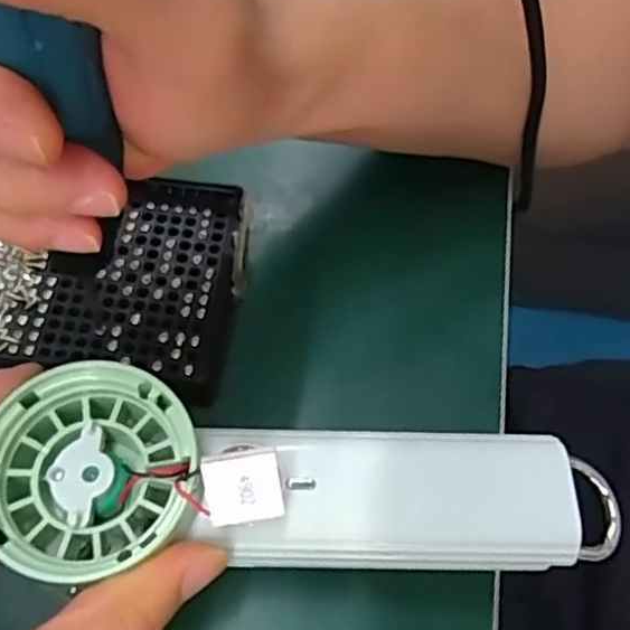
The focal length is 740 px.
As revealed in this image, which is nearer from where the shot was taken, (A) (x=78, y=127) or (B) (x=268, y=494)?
(A) (x=78, y=127)

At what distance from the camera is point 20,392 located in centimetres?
21.5

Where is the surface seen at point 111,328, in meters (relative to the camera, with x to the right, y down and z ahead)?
(-0.076, 0.005, 0.275)

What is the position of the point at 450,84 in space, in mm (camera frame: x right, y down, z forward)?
(48, -82, 264)

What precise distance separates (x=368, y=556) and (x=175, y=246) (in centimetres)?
14.2

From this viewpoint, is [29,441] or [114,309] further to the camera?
[114,309]

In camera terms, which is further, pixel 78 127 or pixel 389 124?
pixel 389 124

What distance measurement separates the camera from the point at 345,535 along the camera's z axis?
21.9 cm

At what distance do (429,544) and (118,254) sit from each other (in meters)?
0.161

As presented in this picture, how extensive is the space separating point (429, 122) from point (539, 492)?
0.135m

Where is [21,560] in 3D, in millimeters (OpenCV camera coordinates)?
(-77, 64, 194)

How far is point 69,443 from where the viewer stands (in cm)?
22.0

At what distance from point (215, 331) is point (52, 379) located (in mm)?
75

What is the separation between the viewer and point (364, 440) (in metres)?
0.232

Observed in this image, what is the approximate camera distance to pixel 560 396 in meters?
0.398

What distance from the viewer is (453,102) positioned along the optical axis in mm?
274

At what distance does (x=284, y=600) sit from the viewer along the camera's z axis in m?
0.249

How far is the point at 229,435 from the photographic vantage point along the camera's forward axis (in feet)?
0.758

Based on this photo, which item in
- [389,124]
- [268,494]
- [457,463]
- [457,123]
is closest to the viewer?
[268,494]

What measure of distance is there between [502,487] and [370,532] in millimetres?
42

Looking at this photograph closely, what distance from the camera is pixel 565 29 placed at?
0.986 feet

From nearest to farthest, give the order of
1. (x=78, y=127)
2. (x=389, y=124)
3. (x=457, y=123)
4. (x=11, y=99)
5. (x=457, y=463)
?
(x=11, y=99)
(x=78, y=127)
(x=457, y=463)
(x=389, y=124)
(x=457, y=123)

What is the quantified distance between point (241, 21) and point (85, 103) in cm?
4.2
